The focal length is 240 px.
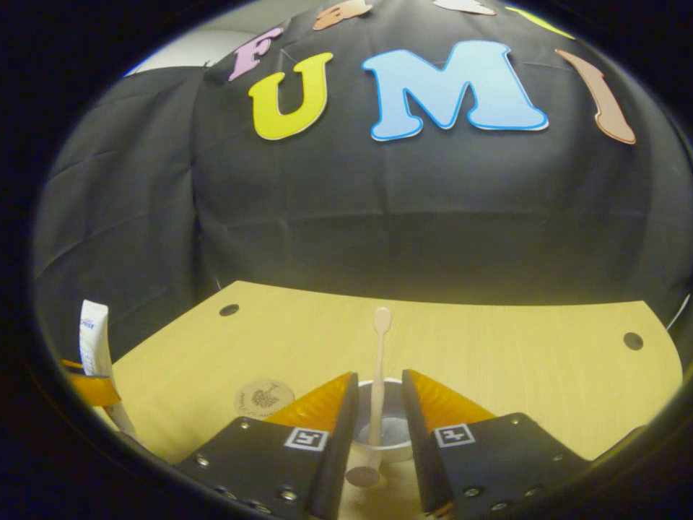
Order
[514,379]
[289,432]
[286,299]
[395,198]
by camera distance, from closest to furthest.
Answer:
[289,432] < [514,379] < [395,198] < [286,299]

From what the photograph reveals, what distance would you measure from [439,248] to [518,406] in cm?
34.8

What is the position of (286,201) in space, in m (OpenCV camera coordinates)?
(-0.168, -0.181, 0.606)

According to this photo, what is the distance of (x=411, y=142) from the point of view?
0.39m

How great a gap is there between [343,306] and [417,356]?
21.1 cm

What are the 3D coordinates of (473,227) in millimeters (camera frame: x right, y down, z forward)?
(231, -69, 379)

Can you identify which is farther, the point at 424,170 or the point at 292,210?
the point at 292,210

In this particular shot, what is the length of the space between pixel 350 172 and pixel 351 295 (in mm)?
335

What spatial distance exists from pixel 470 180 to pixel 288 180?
450 mm

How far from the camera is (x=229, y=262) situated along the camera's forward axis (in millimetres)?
841

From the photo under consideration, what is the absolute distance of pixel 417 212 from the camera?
0.43 m

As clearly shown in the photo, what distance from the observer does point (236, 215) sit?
2.396 ft

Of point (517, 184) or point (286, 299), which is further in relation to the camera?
point (286, 299)

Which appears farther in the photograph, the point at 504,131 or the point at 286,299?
the point at 286,299

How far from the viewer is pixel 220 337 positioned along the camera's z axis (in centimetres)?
40.3

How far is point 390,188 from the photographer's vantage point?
0.45 m

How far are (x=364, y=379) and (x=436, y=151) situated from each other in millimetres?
452

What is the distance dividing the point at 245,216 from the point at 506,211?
0.72m

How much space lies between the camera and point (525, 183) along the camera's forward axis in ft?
0.97

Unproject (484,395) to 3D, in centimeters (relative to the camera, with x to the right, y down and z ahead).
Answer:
(15.5, 18.1, 19.2)

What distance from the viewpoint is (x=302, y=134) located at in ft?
1.71

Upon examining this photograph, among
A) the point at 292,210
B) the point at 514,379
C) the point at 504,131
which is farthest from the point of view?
the point at 292,210

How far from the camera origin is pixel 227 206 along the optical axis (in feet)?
2.43
